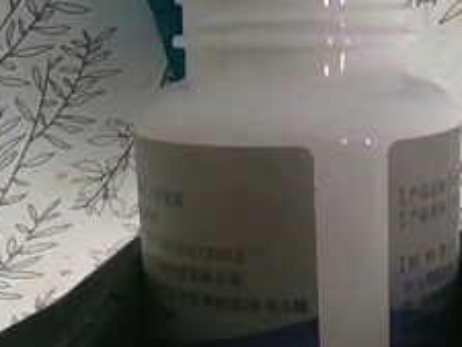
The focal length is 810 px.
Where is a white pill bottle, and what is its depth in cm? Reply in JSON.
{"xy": [298, 167], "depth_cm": 10.3}
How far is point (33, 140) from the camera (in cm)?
17.1
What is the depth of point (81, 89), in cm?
16.8
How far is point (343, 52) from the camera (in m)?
0.109
